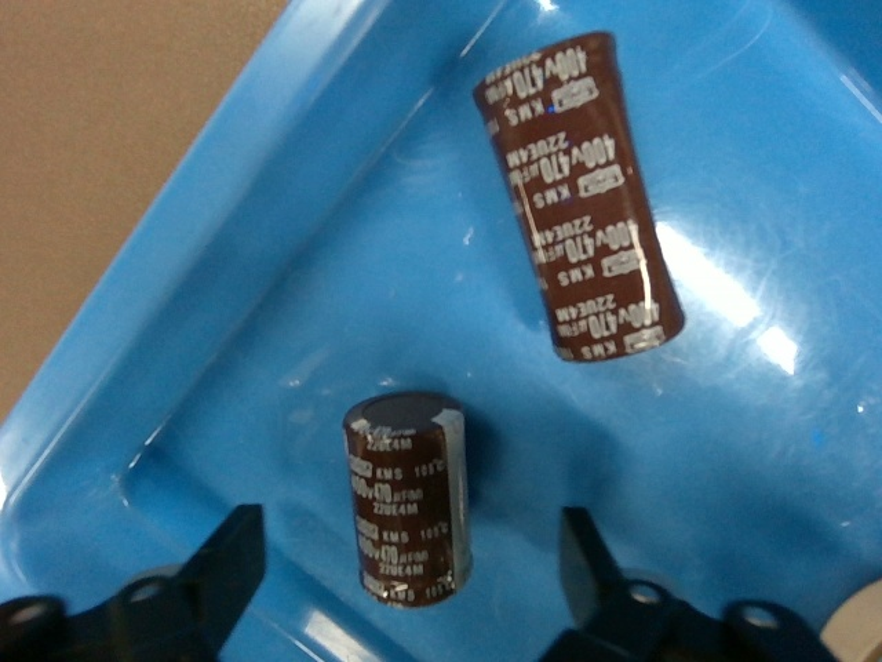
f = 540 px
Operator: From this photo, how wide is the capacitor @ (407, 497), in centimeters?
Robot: Looks like 2.7 centimeters.
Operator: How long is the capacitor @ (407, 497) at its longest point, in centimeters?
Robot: around 5.2 centimeters
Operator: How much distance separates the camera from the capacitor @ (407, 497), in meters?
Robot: About 0.121 meters.
